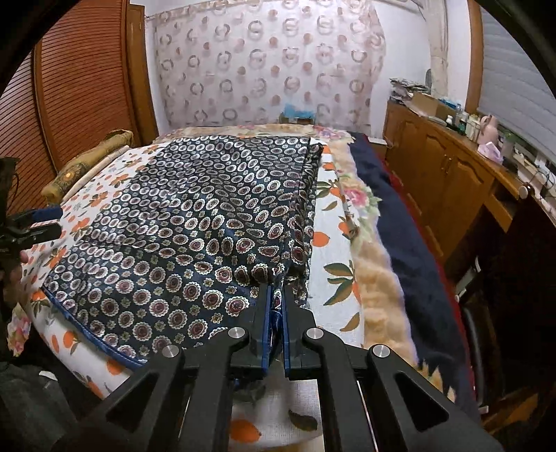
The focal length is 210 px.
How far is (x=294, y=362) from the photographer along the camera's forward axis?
70 millimetres

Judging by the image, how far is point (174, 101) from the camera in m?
1.861

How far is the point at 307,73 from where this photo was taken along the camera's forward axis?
1.580 meters

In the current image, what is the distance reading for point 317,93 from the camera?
1703 millimetres

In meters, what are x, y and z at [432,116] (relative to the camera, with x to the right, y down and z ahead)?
(1.133, -0.879, 1.072)

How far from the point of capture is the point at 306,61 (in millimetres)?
1491

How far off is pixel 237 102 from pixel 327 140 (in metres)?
1.206

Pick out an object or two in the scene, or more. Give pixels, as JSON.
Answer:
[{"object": "garment", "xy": [195, 223]}]

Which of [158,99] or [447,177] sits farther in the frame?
[158,99]

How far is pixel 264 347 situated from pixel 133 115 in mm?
1674

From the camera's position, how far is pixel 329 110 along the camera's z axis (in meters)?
1.788

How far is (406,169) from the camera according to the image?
146.7 centimetres

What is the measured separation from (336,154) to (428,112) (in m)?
0.936

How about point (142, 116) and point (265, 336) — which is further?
point (142, 116)

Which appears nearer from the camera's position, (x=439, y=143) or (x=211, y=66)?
(x=439, y=143)

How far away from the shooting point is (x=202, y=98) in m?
1.833

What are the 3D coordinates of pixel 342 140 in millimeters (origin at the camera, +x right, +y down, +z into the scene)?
(430, -619, 1226)

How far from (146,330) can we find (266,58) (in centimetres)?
222.2
